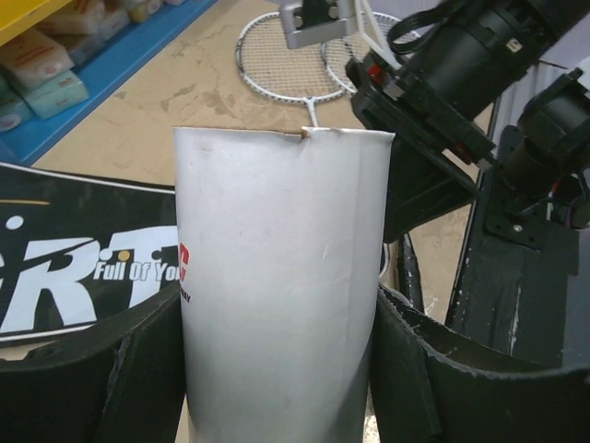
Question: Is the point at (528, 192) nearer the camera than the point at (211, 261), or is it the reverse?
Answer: The point at (211, 261).

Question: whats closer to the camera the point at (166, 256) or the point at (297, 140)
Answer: The point at (297, 140).

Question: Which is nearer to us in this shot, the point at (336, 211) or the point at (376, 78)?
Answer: The point at (336, 211).

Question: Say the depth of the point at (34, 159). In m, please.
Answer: Roughly 0.458 metres.

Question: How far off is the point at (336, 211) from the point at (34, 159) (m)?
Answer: Roughly 0.521 metres.

